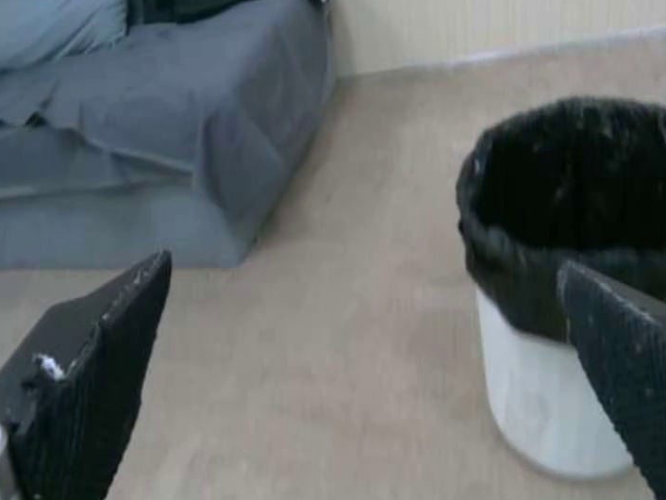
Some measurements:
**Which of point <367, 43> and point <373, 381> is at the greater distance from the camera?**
point <367, 43>

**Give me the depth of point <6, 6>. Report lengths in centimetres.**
133 centimetres

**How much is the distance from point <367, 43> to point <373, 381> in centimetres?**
102 centimetres

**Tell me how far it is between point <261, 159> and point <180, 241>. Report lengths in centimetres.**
25 centimetres

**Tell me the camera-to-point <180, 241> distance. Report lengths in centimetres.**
99 centimetres

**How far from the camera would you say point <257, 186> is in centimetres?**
90 centimetres

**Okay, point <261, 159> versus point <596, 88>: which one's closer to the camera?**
point <261, 159>

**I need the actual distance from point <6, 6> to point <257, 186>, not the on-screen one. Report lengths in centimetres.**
101 centimetres

